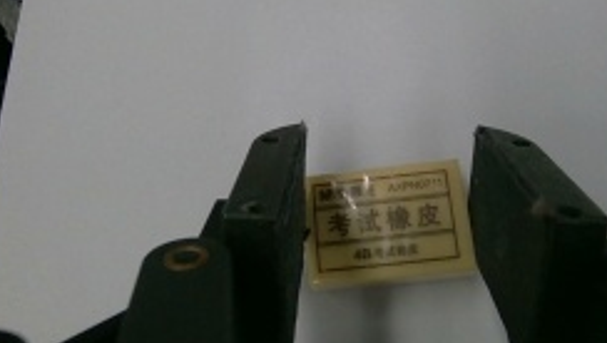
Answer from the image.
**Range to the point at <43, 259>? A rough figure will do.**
Roughly 0.13 m

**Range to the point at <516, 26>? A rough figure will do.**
Roughly 0.13 m

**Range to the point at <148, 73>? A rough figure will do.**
Roughly 0.14 m

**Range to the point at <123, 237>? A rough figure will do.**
Roughly 0.13 m

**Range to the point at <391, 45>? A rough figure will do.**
Roughly 0.13 m

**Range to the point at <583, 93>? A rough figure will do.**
Roughly 0.12 m

